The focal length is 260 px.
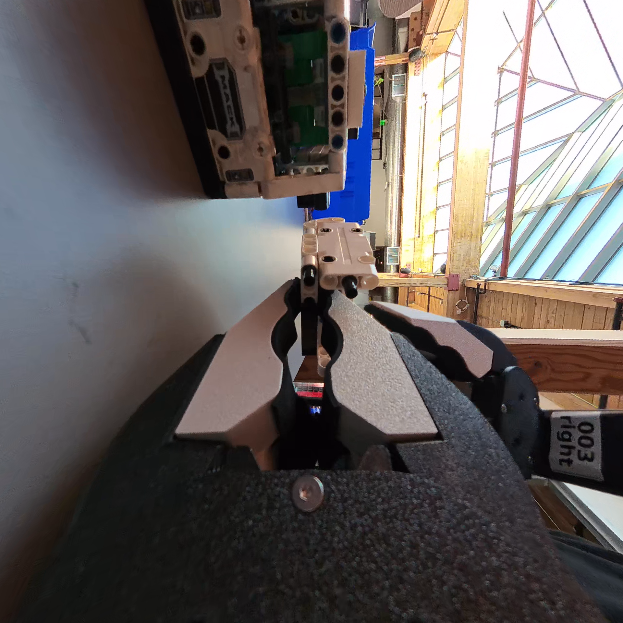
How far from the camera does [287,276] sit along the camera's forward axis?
0.940 feet

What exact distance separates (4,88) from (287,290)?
9.2 cm

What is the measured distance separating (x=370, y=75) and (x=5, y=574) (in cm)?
56.8

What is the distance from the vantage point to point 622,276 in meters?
3.45

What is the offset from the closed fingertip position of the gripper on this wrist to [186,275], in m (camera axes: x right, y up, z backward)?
(-0.051, 0.000, 0.046)

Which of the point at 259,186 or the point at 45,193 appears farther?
the point at 259,186

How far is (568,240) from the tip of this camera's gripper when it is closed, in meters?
6.22

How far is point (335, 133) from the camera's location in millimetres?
109

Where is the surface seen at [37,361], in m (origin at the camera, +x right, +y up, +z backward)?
(-0.058, -0.011, -0.056)

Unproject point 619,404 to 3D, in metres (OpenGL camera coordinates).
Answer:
(2.856, -0.866, -2.425)

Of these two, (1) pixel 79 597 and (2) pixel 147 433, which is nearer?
(1) pixel 79 597

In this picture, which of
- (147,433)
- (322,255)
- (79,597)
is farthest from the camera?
(322,255)

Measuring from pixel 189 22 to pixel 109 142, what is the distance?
54mm

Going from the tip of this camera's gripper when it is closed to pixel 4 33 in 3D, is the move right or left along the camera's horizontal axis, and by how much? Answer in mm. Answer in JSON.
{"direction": "left", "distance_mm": 58}

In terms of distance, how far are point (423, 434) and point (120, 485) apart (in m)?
0.07

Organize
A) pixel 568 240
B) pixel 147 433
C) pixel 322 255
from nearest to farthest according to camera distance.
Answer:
1. pixel 147 433
2. pixel 322 255
3. pixel 568 240

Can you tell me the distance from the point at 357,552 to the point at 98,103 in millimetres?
116

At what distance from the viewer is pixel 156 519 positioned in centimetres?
4.6

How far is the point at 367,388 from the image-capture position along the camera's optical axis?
7.6 cm

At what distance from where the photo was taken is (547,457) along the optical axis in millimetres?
176

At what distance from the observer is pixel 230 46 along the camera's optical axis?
0.09m

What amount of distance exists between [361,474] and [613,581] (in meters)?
0.35

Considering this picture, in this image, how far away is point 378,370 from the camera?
0.268 feet

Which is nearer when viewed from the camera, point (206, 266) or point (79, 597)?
point (79, 597)

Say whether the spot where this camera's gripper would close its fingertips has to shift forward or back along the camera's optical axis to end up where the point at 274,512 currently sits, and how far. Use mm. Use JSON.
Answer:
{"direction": "back", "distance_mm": 106}

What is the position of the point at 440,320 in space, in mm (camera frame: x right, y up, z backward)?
(79, -6, -160)

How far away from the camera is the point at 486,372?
0.17 m
